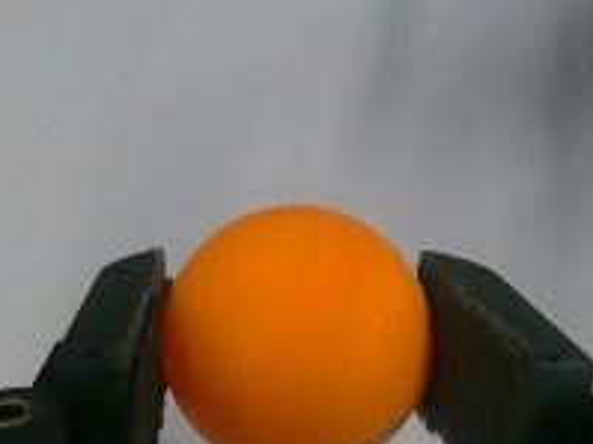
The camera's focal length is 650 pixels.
Prompt: Is the point at (216, 198) at a shallower depth than the ball located at (293, 341)?
A) Yes
B) No
Response: B

Prompt: Which is nearest the camera out of the point at (189, 174) and the point at (573, 335)?
A) the point at (573, 335)
B) the point at (189, 174)
Response: A

Prompt: In this photo, does the point at (415, 129) lie less than 20 cm from the point the shot was taken from?
A) Yes
B) No
Response: B

